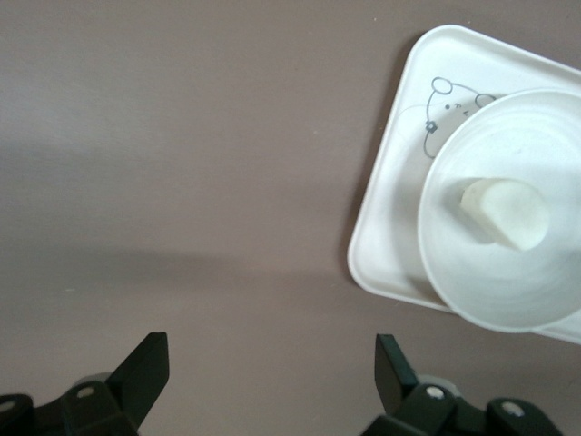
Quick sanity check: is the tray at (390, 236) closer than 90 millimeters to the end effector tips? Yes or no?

no

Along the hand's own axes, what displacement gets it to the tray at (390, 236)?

93 millimeters to the right, 38 millimeters up, 138 millimeters forward

